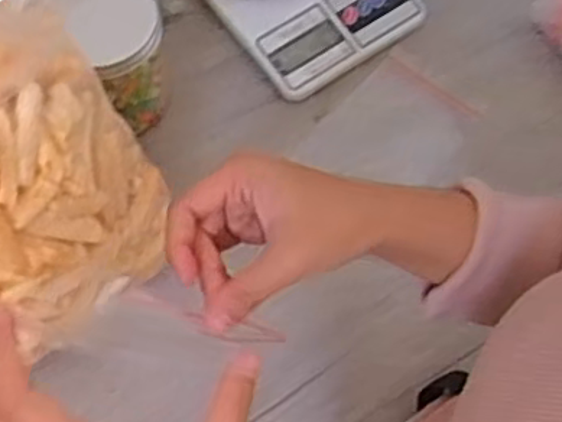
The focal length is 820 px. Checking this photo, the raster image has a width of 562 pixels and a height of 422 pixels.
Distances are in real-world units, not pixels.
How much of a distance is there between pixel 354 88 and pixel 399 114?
4.4cm

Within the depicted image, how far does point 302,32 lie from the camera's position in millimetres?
710

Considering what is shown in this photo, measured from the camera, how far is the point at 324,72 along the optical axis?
0.700 meters

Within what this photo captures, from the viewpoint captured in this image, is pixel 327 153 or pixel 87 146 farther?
pixel 327 153

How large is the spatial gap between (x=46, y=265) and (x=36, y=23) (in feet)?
0.463

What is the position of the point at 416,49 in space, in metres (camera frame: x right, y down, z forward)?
(0.119, -0.141, 0.725)

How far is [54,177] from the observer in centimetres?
47.2

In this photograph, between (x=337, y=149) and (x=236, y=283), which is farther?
(x=337, y=149)

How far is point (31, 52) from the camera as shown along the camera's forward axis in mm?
473

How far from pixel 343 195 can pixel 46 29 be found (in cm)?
20.8

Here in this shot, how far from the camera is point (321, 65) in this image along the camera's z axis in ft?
2.300

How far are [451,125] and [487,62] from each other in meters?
0.083

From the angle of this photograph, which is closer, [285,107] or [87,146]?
[87,146]

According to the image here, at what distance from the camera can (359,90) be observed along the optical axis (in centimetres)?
69.4

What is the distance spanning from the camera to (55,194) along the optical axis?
0.473 m

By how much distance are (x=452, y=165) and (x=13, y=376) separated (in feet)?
1.520

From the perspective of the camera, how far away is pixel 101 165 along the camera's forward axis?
0.511 m

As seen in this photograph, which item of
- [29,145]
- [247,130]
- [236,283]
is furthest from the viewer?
[247,130]

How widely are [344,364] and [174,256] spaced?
0.258 m

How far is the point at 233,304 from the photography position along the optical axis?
14.67 inches

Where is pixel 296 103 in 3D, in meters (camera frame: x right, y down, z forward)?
(0.013, -0.090, 0.693)

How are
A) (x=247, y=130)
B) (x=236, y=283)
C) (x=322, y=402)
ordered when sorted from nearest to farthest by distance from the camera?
1. (x=236, y=283)
2. (x=322, y=402)
3. (x=247, y=130)

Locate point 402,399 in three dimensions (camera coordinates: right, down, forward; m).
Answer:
(0.089, 0.138, 0.591)
